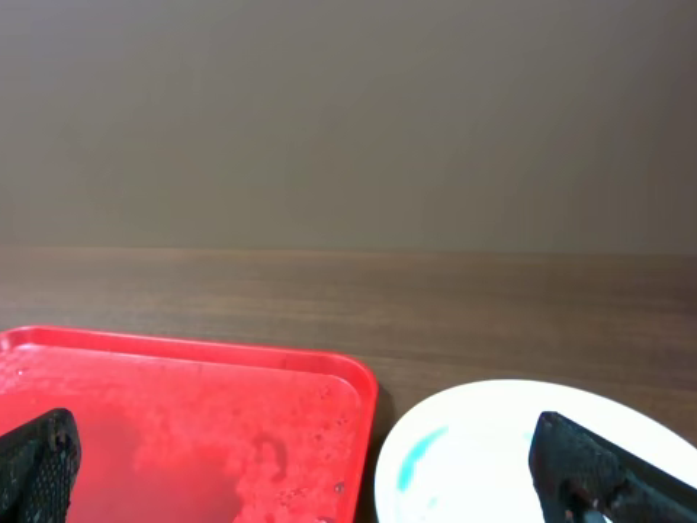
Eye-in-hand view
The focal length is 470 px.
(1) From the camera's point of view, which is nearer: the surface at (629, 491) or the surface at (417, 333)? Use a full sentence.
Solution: Of the surface at (629, 491) and the surface at (417, 333), the one in front from the camera's view is the surface at (629, 491).
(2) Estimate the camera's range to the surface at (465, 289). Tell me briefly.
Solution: From the lens, the surface at (465, 289) is about 53.5cm away.
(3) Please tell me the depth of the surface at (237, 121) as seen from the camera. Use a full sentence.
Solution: In this image, the depth of the surface at (237, 121) is roughly 59.6cm.
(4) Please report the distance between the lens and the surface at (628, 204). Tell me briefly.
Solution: The surface at (628, 204) sits 56.9cm from the camera.
